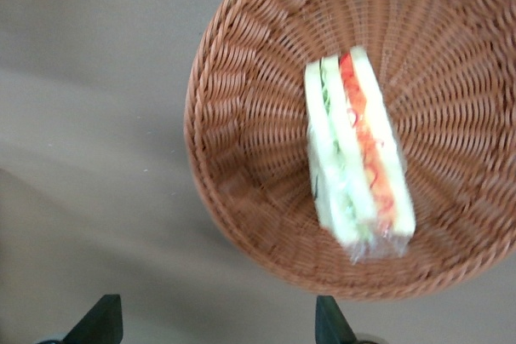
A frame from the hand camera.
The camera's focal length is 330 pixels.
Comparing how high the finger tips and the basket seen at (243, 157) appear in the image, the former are lower.
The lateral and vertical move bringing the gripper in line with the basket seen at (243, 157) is 1.1 centimeters right and 6.2 centimeters up.
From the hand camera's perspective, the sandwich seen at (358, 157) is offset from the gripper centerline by 6.7 centimeters up.
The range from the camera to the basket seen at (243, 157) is 30.5 centimeters.
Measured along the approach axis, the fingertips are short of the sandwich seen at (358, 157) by 5.9 centimeters.
